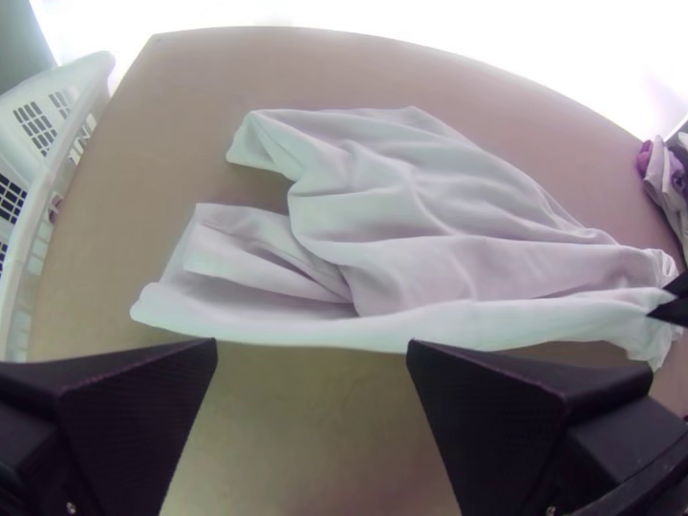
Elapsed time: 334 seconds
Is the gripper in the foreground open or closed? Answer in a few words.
It is open.
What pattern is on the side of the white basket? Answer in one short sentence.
It has a grid of small rectangular holes.
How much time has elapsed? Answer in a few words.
334 seconds
Seen from the camera, which is farther off, the spot at (449, 220) or the surface at (433, 242)?
spot at (449, 220)
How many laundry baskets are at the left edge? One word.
One
